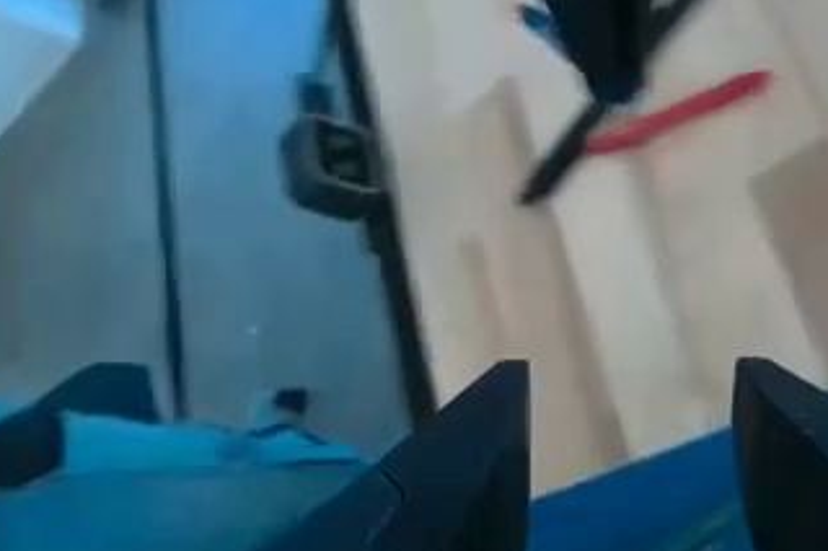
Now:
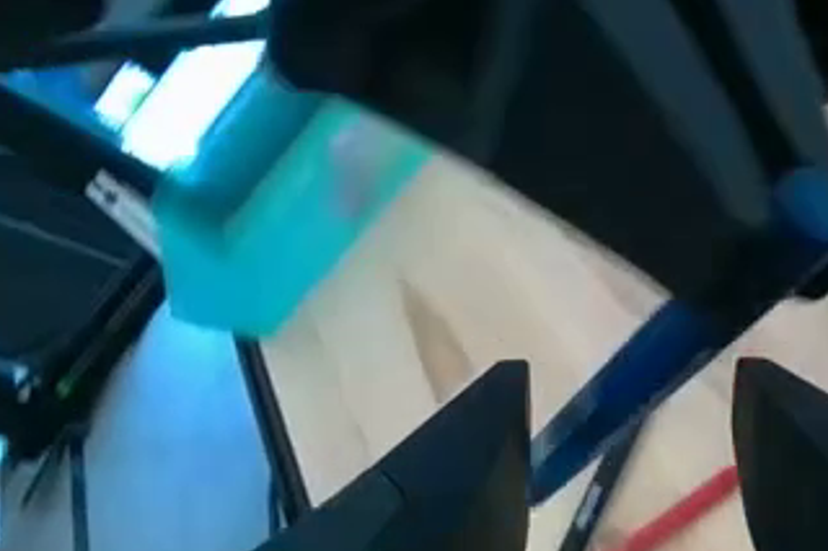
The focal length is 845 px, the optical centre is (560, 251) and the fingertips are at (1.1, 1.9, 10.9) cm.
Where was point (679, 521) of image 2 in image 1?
[688, 113]
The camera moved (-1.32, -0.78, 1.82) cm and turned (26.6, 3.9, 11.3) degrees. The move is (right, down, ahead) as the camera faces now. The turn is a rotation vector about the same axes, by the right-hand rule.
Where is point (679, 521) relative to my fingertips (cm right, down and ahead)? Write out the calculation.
Match in image 1: (688, 113)
Lens distortion: small
Corrected for the turn = (688, 113) rotated by (-26.6, -3.9, -11.3) degrees = (641, 494)
Shift in x = 641 - 679 = -38 px
Pixels from centre = 641 - 560 = 81 px
Depth = (focal length * move right - pixels from centre * move ahead) / shift = (845 * (-1.32) - 81 * 1.82) / (-38) = (-1115.4 - 147.42) / (-38) = -1262.82 / (-38) = 33.2 cm
Right of the camera = (x - centre x) * depth / focal length = (679 - 560) * 33.2 / 845 = 4.7 cm
Down from the camera = (y - centre y) * depth / focal length = (521 - 251) * 33.2 / 845 = 10.6 cm
From the fingertips = (right, down, depth) - fingertips = (4.7, 10.6, 33.2) - (1.1, 1.9, 10.9) = (3.6, 8.7, 22.3) cm
Would the fingertips close on that exact spot? no
